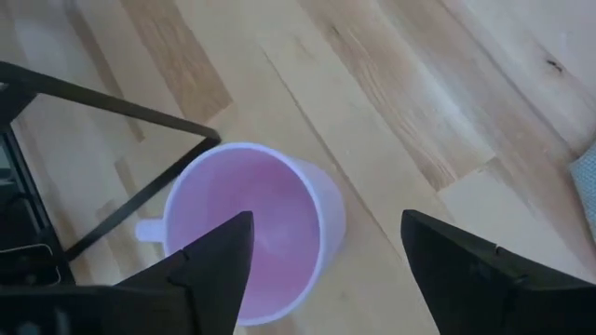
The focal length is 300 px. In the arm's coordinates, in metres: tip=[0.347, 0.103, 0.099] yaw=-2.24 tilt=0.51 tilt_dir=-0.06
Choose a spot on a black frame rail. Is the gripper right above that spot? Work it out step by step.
Black frame rail: at (28, 84)
Spot straight below the gripper: (362, 203)
Offset right in the picture: about -0.110 m
Offset up in the picture: about 0.051 m
Picture right, in the arm's axes = (cos(yaw), sin(yaw)) = (cos(-2.24), sin(-2.24)) = (-0.620, -0.784)
Picture up, in the arm's axes = (-sin(yaw), cos(yaw)) = (0.784, -0.620)
Move = offset right * picture right + offset up * picture up = -0.110 * (-0.620, -0.784) + 0.051 * (0.784, -0.620) = (0.108, 0.055) m
Goal = tip + move = (0.347, 0.103) + (0.108, 0.055) = (0.455, 0.158) m
Distance to move = sqrt(0.108^2 + 0.055^2) = 0.121 m
Lined up (within 0.02 m)? 0.121 >= 0.02, so no
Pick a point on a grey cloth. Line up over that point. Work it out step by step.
Grey cloth: at (582, 167)
Spot straight below the gripper: (362, 203)
Offset right in the picture: about 0.126 m
Offset up in the picture: about 0.023 m
Picture right, in the arm's axes = (cos(yaw), sin(yaw)) = (cos(-2.24), sin(-2.24)) = (-0.620, -0.784)
Picture up, in the arm's axes = (-sin(yaw), cos(yaw)) = (0.784, -0.620)
Move = offset right * picture right + offset up * picture up = 0.126 * (-0.620, -0.784) + 0.023 * (0.784, -0.620) = (-0.060, -0.113) m
Goal = tip + move = (0.347, 0.103) + (-0.060, -0.113) = (0.287, -0.010) m
Distance to move = sqrt((-0.060)^2 + (-0.113)^2) = 0.128 m
Lined up before the move (within 0.02 m)? 0.128 >= 0.02, so no
